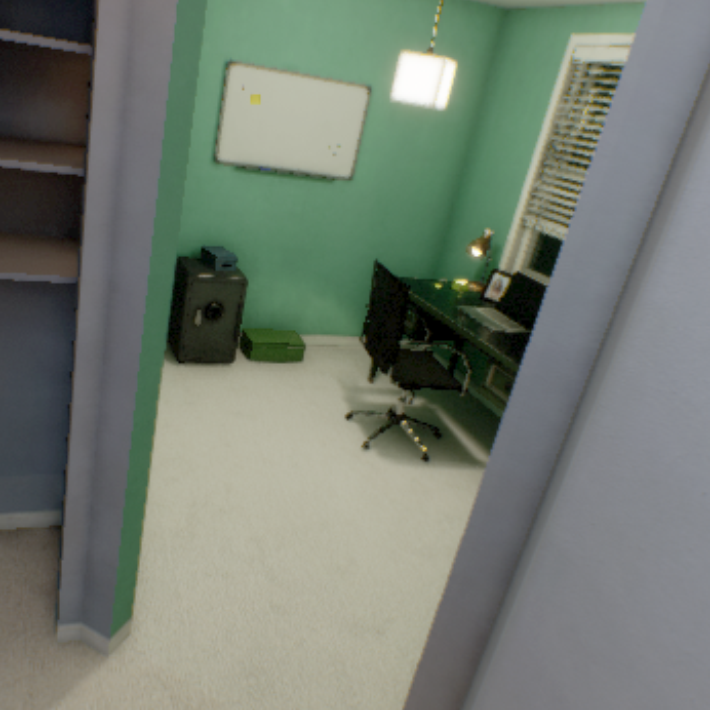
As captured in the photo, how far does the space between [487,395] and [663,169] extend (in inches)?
94.4

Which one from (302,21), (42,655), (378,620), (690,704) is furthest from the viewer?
(302,21)

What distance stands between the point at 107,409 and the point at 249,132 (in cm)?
285

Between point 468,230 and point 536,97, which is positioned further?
point 468,230

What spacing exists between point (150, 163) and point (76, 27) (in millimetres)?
733

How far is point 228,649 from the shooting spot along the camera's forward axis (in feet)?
7.35

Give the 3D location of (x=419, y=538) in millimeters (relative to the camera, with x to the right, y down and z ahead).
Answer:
(270, 842, 3112)

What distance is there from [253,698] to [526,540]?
1195 millimetres

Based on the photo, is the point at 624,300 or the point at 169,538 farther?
the point at 169,538

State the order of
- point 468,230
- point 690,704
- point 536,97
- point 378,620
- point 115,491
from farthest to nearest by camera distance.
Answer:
point 468,230 → point 536,97 → point 378,620 → point 115,491 → point 690,704

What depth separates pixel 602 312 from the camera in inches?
51.3

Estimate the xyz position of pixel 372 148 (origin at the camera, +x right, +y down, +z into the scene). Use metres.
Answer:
(0.09, -1.43, 4.58)

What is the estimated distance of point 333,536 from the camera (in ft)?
9.71

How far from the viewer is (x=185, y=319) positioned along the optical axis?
4052 mm

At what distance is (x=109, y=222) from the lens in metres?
1.59

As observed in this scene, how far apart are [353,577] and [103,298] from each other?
1.65 m

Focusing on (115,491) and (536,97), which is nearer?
(115,491)

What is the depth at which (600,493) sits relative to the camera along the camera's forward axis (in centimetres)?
102

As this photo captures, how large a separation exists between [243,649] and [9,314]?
142 cm

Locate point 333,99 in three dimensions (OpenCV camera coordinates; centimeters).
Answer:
(-17, -168, 430)

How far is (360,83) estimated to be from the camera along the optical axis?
14.3 feet

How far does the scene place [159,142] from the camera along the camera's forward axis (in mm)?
1487

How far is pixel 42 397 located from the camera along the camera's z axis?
230cm
